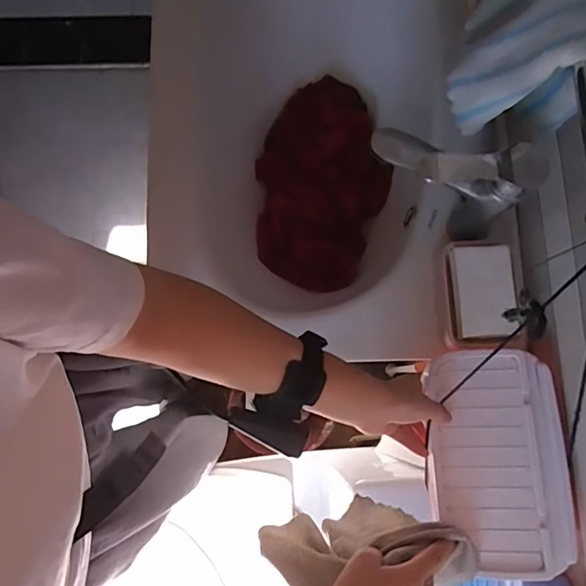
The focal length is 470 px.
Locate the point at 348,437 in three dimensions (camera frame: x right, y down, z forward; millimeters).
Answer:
(130, 337, 1088)

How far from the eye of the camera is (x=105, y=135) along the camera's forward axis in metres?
1.493

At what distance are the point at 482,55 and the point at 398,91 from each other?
13.68 inches

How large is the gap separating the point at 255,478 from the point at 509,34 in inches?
32.64

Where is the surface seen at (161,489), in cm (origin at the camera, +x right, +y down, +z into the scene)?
(-17.5, 26.1, 62.1)

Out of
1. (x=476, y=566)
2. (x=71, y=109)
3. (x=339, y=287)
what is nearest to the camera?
(x=476, y=566)

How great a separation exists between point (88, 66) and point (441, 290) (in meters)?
1.507

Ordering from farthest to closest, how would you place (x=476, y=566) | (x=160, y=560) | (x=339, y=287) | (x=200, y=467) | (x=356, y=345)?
(x=160, y=560) → (x=200, y=467) → (x=339, y=287) → (x=356, y=345) → (x=476, y=566)

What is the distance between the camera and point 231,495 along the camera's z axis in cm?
89.6

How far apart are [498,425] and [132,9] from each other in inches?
69.02

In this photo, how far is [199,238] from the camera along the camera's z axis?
0.777m

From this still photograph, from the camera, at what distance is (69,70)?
5.087ft

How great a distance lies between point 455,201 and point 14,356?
50.8 centimetres

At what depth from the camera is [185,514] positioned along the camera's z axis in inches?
34.20

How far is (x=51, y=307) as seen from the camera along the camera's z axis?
0.243m

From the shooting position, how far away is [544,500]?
0.473m

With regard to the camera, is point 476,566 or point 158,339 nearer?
point 158,339

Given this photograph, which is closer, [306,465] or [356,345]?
[356,345]

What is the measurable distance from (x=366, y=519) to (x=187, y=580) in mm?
527

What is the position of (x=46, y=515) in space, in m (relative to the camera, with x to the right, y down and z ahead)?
(-0.143, 0.129, 0.271)

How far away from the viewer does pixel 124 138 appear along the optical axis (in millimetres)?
1493

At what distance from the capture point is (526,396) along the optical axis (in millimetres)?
499

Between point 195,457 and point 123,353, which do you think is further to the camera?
point 195,457
